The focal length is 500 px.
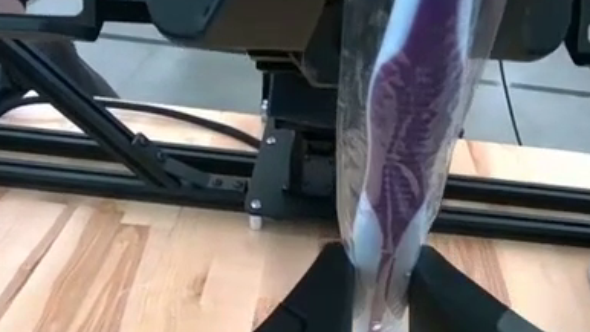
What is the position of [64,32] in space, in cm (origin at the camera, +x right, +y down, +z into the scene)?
(-5.1, -2.9, 11.4)

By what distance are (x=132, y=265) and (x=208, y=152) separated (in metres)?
0.150

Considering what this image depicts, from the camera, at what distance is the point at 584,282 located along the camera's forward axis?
427 mm

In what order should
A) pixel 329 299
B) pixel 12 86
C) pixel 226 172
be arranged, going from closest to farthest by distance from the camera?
pixel 329 299 < pixel 226 172 < pixel 12 86

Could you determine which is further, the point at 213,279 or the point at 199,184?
the point at 199,184

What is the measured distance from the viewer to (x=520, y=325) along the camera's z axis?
0.066 meters

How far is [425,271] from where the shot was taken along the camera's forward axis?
87 millimetres

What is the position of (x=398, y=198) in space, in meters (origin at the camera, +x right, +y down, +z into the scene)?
(0.018, 0.006, 0.086)

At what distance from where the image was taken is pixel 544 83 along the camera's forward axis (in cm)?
280.6

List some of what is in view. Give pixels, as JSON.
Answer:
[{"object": "toothbrush", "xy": [407, 103]}]

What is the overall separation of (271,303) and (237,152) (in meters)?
0.183

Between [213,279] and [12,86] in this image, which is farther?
[12,86]

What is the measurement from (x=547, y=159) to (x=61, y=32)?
0.596m

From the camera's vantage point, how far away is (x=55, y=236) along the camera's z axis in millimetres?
437

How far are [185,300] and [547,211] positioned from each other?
369 mm

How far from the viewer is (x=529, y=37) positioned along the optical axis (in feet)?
0.309

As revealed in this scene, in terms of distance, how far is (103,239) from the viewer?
0.437 meters

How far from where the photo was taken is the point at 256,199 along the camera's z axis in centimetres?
45.2
